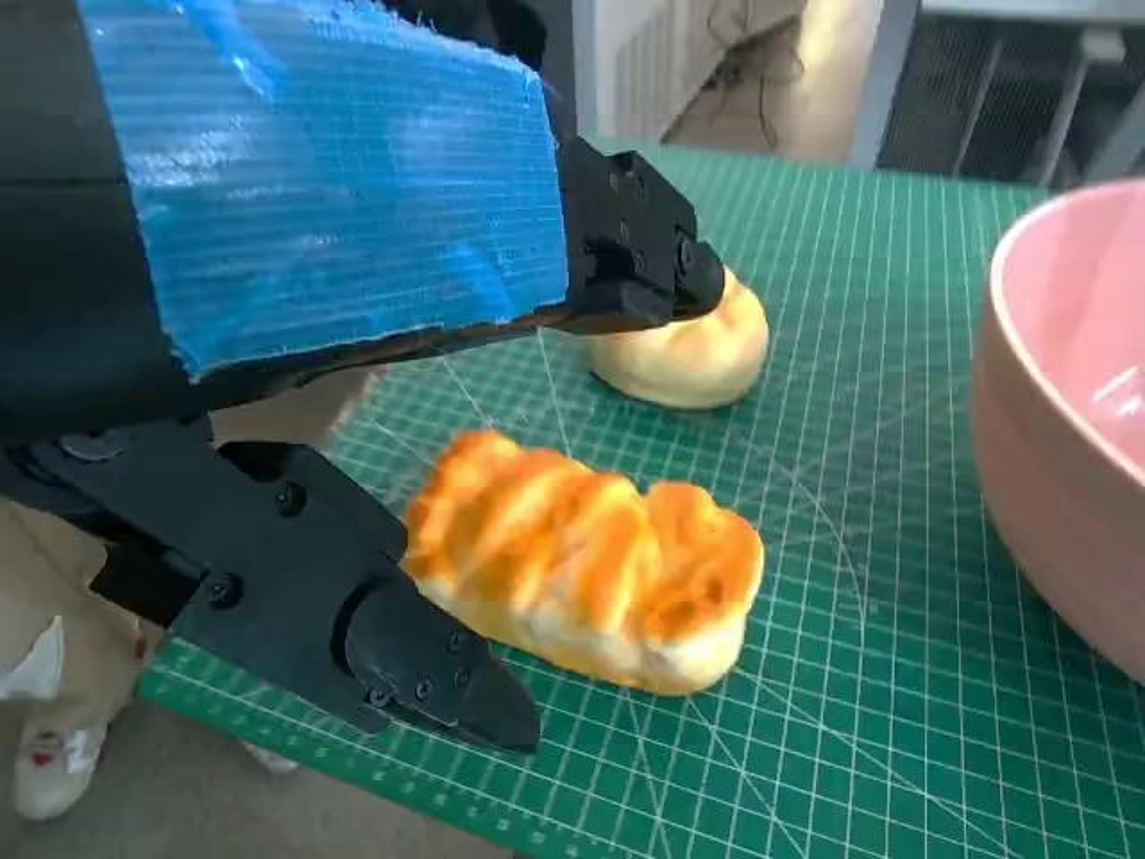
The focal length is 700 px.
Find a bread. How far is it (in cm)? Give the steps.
Pixel: (627, 586)
Opposite edges: (406, 516), (748, 610)
Apparent span = √((748 - 406)² + (610 - 516)²) = 355 px
Actual span ≈ 10.3 cm
Depth = focal length × actual span / apparent span = 700 × 10.3 / 355 = 20.3 cm
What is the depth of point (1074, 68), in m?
1.011
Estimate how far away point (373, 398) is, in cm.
30.3
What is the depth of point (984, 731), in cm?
19.7
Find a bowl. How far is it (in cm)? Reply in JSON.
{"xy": [1060, 353], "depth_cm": 24.9}
